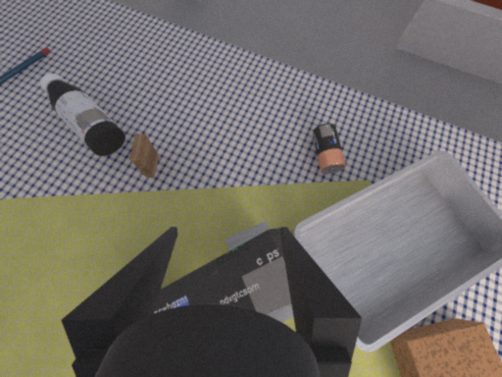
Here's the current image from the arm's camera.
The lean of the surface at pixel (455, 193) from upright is 0 degrees.
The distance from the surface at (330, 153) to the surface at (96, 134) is 294 millimeters.
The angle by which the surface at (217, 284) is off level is 32 degrees.
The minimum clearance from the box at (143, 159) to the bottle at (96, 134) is 39 millimeters.
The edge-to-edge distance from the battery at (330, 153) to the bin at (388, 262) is 39 millimeters.
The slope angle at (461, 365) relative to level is 0 degrees.
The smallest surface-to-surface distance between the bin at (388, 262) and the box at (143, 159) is 193 millimeters.
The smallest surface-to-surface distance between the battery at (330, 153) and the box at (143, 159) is 216 millimeters.
